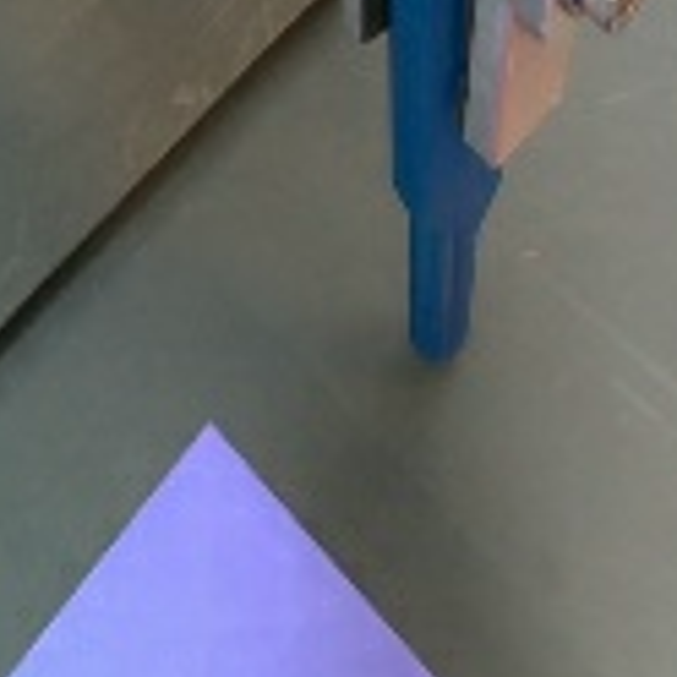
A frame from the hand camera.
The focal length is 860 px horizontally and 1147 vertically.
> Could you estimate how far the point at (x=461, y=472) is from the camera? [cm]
20.7
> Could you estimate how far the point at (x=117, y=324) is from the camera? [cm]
22.8
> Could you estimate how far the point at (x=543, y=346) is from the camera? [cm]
21.9
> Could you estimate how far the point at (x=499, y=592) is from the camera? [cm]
19.5
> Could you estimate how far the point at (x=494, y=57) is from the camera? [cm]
13.3
